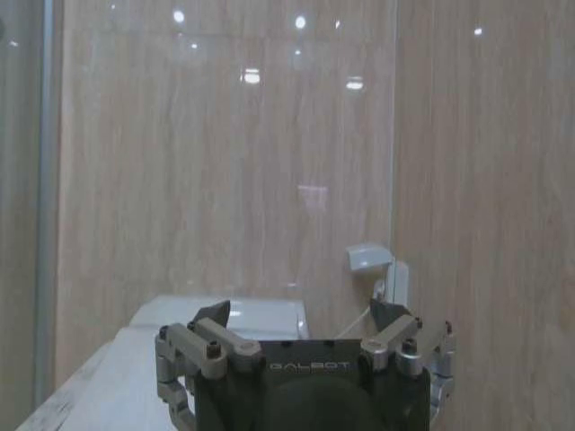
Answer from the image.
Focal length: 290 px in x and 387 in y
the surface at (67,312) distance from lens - 87.0 cm.
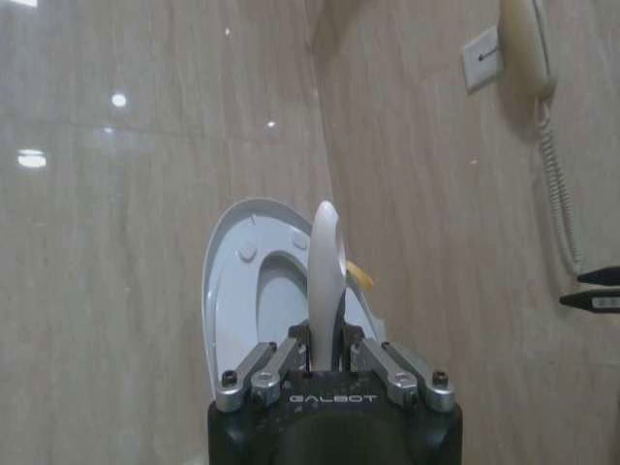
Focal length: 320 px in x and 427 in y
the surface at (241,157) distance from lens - 97.3 cm.
